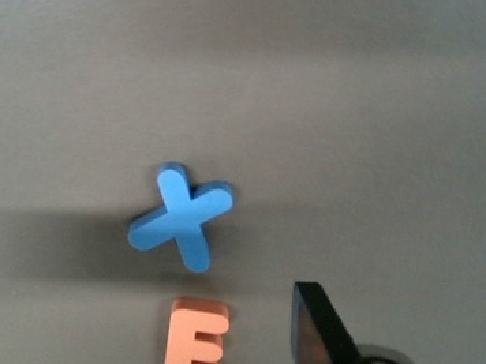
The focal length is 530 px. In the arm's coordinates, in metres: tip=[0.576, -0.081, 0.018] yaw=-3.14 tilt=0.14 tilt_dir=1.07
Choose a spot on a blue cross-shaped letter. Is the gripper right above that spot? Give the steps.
Blue cross-shaped letter: pixel (180, 220)
Where the gripper would land: (146, 265)
Error right in the image ≈ 0.013 m
Error up in the image ≈ 0.021 m
Image right, in the arm's axes = (cos(yaw), sin(yaw)) = (cos(-3.14), sin(-3.14)) = (-1.000, -0.002)
Image up, in the arm's axes = (-sin(yaw), cos(yaw)) = (0.002, -1.000)
Move = error right * image right + error up * image up = 0.013 * (-1.000, -0.002) + 0.021 * (0.002, -1.000) = (-0.013, -0.021) m
Goal = tip + move = (0.576, -0.081) + (-0.013, -0.021) = (0.563, -0.102) m
Length of the move = sqrt((-0.013)^2 + (-0.021)^2) = 0.025 m
Lined up (within 0.02 m)? 0.025 >= 0.02, so no
